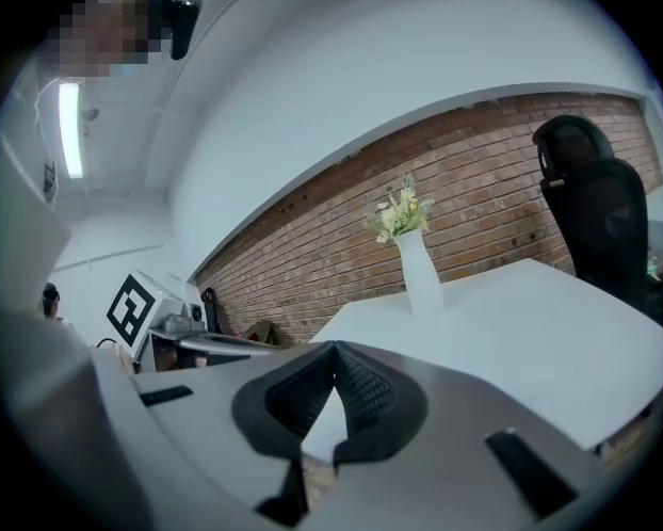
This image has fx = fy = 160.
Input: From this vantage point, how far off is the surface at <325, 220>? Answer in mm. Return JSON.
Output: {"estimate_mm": 881}
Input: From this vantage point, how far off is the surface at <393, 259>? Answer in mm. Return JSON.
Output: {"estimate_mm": 751}
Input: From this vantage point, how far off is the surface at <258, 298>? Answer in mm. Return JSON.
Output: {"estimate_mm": 1353}
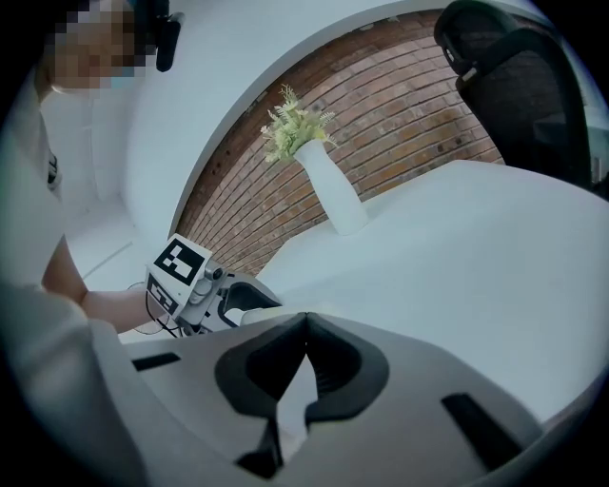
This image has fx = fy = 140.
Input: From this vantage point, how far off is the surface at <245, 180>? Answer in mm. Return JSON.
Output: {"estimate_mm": 789}
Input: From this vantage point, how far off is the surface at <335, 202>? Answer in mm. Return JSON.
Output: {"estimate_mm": 331}
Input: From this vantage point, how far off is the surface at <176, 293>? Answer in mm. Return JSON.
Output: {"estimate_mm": 127}
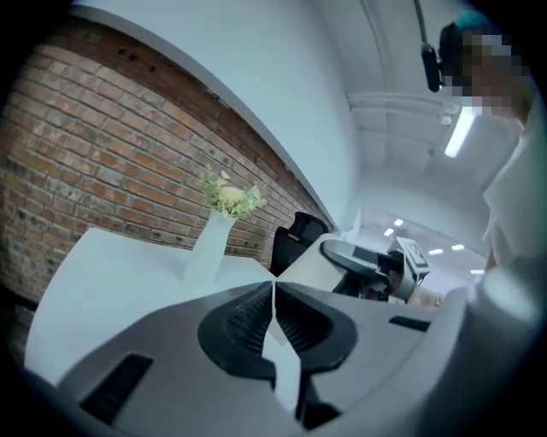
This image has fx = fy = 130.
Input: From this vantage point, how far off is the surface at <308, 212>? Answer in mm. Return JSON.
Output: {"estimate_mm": 1482}
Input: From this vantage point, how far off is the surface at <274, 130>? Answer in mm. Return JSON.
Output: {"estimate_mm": 613}
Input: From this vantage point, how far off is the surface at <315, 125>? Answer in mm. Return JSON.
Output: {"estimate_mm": 853}
